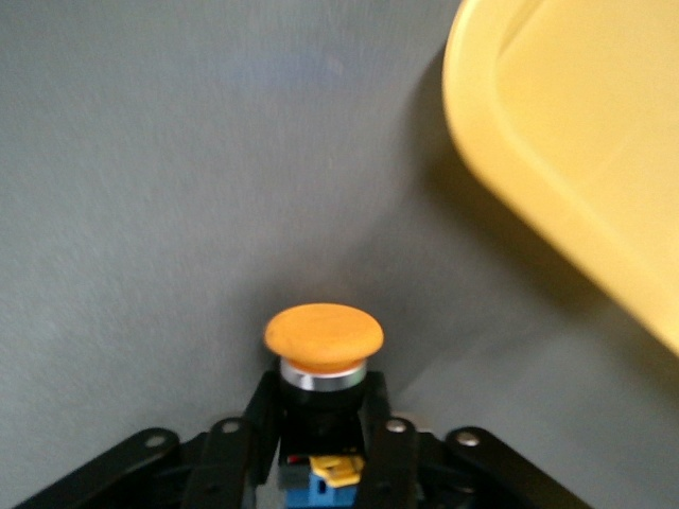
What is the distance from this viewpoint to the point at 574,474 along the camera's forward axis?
181 mm

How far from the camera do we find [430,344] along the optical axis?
0.517 feet

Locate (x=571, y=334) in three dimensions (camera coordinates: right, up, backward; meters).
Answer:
(0.093, -0.032, -0.165)

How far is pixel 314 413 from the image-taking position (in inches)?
5.07

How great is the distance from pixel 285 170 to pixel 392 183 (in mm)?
37

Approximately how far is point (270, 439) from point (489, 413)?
91 millimetres

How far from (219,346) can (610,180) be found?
6.18 inches

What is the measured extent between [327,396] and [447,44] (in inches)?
4.75

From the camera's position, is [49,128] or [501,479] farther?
[49,128]

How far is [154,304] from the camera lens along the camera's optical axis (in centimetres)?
14.0

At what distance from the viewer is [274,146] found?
0.441 feet

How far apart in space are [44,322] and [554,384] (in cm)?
19.4

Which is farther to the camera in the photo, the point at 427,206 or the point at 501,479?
the point at 427,206

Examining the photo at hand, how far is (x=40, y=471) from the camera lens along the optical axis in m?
0.15

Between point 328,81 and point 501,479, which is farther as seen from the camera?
point 328,81

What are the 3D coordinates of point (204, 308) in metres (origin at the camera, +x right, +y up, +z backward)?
(-0.048, -0.018, -0.143)

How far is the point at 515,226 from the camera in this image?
152 millimetres

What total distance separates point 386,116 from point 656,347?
15.0cm

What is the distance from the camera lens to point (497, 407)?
0.551 feet

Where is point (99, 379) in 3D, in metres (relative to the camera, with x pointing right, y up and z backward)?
(-0.086, -0.043, -0.143)

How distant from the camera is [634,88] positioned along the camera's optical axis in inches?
5.76
